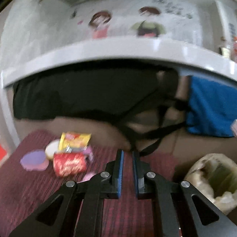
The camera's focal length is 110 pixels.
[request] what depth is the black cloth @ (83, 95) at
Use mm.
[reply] 290 millimetres
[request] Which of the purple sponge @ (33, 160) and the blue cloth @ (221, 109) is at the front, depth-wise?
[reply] the blue cloth
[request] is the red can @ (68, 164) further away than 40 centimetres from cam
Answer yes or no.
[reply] no
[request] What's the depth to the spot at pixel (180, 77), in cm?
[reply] 23.6 centimetres
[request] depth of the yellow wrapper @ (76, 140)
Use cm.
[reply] 34.4 centimetres
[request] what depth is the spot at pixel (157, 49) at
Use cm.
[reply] 20.4 centimetres
